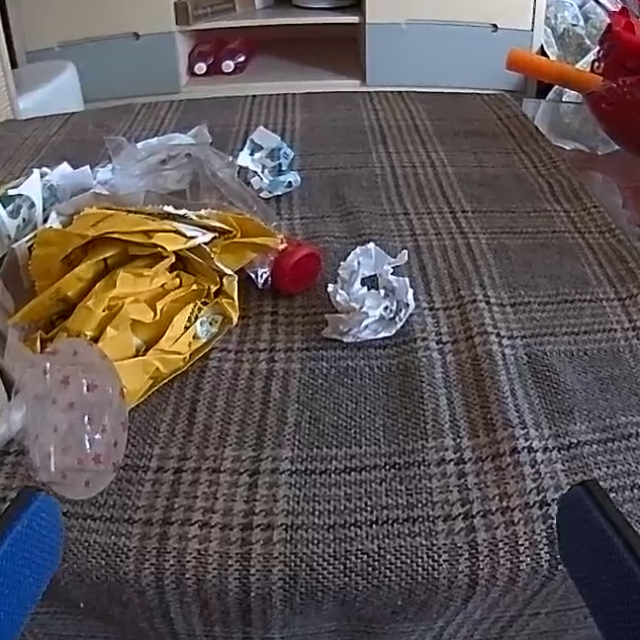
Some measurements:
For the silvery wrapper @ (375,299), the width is 4.5 centimetres.
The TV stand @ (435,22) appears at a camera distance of 143.9 centimetres.
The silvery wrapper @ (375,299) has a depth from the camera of 31.0 centimetres.
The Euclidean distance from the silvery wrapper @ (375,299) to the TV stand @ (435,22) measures 140.7 centimetres.
